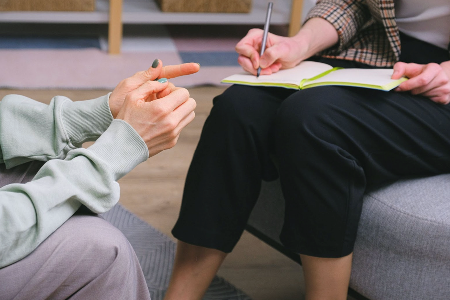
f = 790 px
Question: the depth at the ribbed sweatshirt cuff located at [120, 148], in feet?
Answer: 3.1 feet or so.

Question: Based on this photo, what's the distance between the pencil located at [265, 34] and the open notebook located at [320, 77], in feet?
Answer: 0.4 feet or so.

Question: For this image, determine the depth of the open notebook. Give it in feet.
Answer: Roughly 4.0 feet.

